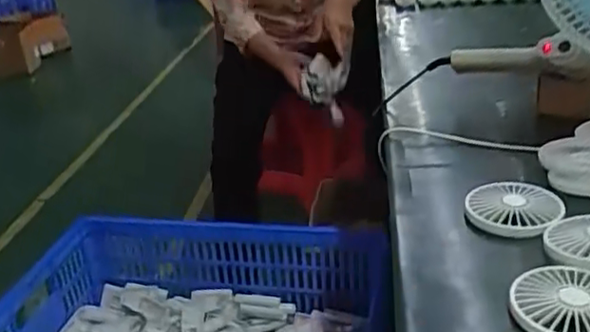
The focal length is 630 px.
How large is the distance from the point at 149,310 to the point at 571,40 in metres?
0.880

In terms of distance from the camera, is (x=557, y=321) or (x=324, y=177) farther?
(x=324, y=177)

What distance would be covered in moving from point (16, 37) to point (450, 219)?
2175 millimetres

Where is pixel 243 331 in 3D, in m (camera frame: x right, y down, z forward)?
(-0.096, 0.310, 1.170)

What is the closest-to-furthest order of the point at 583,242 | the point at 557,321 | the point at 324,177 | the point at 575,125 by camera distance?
the point at 557,321, the point at 583,242, the point at 575,125, the point at 324,177

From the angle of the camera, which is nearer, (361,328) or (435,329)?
(435,329)

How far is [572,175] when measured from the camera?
0.646 metres

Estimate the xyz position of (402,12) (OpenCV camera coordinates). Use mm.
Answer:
(270, -385, 1592)

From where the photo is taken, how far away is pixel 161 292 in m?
1.256

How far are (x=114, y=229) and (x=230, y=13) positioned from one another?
1.520ft

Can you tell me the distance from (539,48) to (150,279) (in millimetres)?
849

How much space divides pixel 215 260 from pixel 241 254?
54mm

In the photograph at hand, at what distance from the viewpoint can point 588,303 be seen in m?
0.452

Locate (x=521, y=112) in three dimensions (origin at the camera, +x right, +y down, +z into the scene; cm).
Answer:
(32.2, -7.6, 89.5)

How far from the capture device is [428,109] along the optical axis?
3.008ft

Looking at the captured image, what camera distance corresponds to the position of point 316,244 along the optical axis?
1.229m

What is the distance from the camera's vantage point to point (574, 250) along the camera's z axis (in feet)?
1.679

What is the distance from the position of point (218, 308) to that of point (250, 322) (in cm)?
7.2

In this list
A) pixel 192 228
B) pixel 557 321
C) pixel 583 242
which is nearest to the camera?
pixel 557 321

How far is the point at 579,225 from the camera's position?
551mm

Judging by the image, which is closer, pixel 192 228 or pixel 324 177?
pixel 192 228

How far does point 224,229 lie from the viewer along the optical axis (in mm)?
1214

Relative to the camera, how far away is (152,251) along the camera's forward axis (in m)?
1.232
